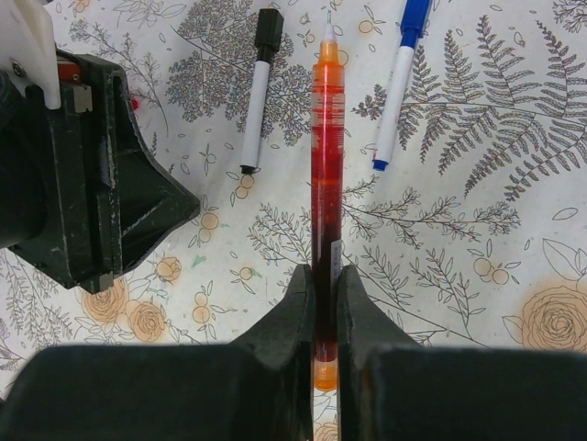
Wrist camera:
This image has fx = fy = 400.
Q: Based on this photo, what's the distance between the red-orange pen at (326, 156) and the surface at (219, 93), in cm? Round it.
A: Approx. 18 cm.
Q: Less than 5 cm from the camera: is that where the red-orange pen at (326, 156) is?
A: No.
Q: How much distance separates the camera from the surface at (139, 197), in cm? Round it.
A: Approx. 21 cm.
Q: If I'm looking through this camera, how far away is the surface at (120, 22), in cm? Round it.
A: Approx. 31 cm.
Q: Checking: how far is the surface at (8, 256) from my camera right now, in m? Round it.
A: Approx. 0.33 m.
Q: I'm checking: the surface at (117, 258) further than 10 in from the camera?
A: No.
